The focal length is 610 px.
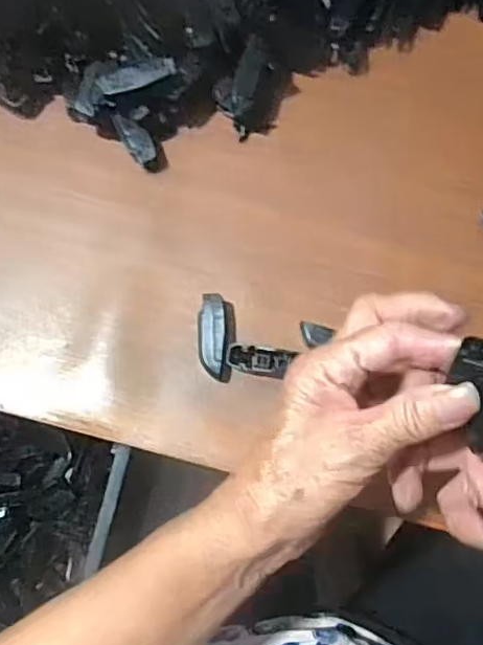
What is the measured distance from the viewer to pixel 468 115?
1.479 feet

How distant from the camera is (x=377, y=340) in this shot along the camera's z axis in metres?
0.258

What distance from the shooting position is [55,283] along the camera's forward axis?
0.428 meters

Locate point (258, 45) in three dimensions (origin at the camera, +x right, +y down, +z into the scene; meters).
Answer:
(0.012, -0.180, 0.425)

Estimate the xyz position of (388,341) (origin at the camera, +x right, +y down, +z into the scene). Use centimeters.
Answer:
(6.3, 0.9, 25.7)

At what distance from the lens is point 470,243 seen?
0.420 metres

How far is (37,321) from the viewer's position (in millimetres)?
421

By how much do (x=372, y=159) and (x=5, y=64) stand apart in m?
0.256

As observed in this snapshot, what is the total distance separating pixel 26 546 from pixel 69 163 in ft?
1.661

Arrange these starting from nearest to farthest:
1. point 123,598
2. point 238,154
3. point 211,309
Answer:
point 123,598 → point 211,309 → point 238,154

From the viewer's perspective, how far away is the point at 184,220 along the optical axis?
17.12 inches

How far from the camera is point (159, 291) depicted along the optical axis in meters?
0.423

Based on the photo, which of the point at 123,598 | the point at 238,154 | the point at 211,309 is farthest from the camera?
the point at 238,154

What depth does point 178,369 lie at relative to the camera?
0.415m

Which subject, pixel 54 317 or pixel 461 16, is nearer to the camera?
pixel 54 317

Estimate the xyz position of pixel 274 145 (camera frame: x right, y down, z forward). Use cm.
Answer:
(2.4, -12.4, 45.1)

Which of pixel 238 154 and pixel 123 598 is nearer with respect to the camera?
pixel 123 598

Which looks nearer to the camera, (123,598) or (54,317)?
(123,598)

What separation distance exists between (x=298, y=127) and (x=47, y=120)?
0.178 meters

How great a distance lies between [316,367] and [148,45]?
262mm

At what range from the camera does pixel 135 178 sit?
443mm

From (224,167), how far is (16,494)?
0.517 metres

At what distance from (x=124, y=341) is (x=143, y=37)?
0.638 feet
